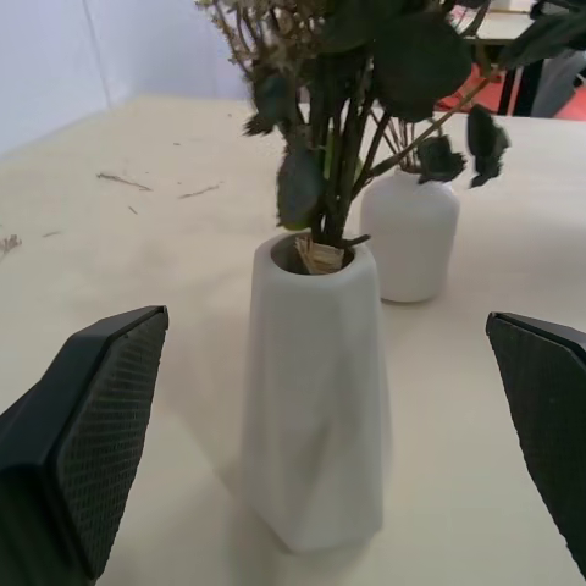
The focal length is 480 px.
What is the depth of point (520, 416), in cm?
9.1
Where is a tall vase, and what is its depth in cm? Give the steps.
Position in the image: (314, 391)
Edges: (246, 390), (389, 397)
Apparent span = sqrt((389 - 246)**2 + (397 - 390)**2) = 143 px
Physical span ~ 5.7 cm
Depth = focal length * physical span / apparent span = 480 * 5.7 / 143 = 19.1 cm
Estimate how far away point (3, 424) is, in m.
0.063
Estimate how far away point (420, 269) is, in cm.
33.9
